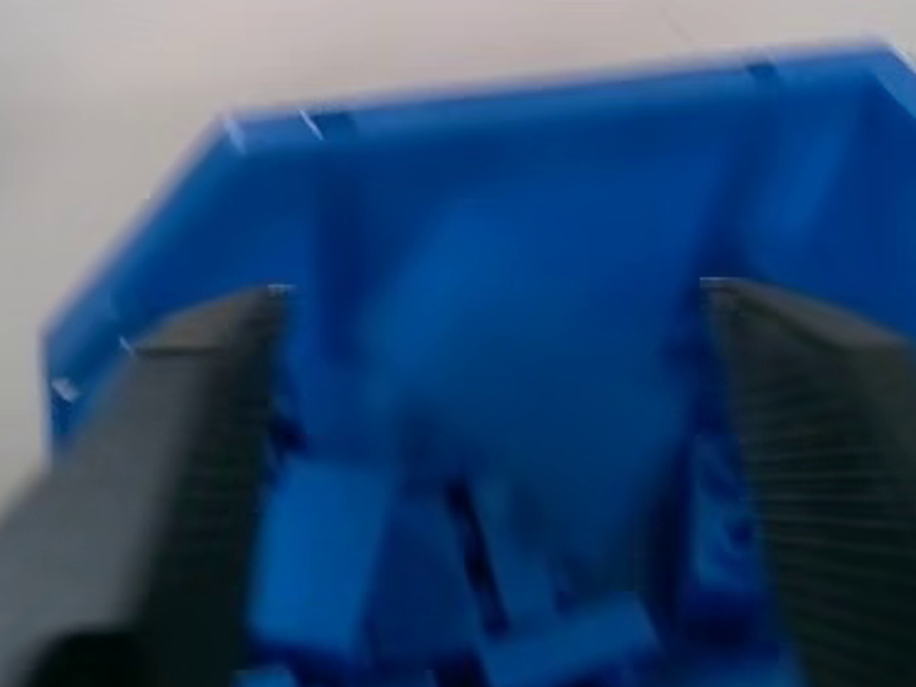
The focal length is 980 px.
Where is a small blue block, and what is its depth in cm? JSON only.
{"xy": [602, 636], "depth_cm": 17.6}
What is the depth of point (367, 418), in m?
0.214
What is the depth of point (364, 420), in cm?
21.3
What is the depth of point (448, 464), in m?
0.209
